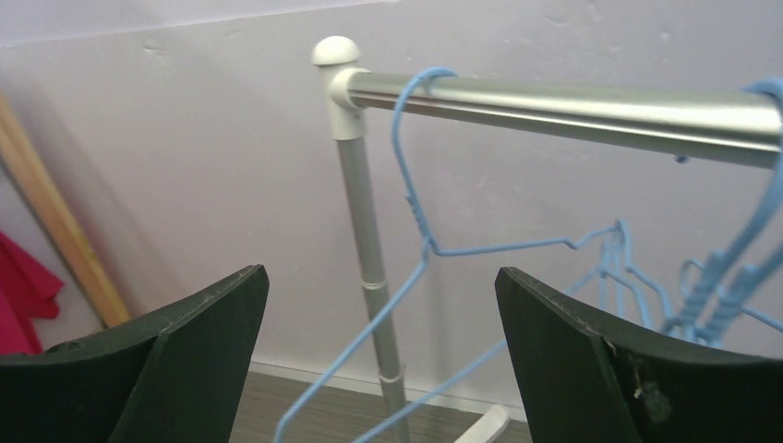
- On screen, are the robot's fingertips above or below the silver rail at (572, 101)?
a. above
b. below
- b. below
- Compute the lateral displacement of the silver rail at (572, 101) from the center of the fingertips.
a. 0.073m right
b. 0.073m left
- a. 0.073m right
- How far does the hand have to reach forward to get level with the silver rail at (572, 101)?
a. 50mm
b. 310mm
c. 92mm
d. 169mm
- a. 50mm
